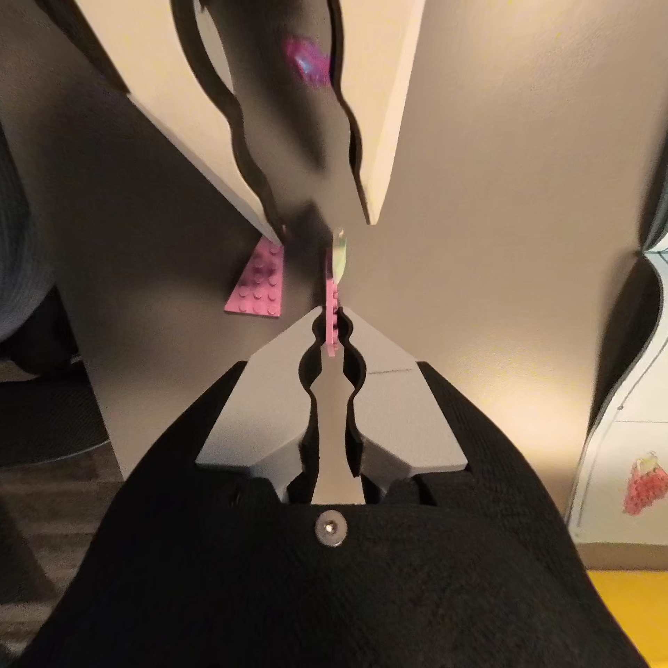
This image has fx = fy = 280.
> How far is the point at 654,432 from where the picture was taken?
16.3 cm
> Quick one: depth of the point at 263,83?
12.8 cm
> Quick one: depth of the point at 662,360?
13.9 cm
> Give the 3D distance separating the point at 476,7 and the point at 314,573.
19.8 cm
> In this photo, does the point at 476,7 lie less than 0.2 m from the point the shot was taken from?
Yes
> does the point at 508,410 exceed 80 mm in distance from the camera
Yes
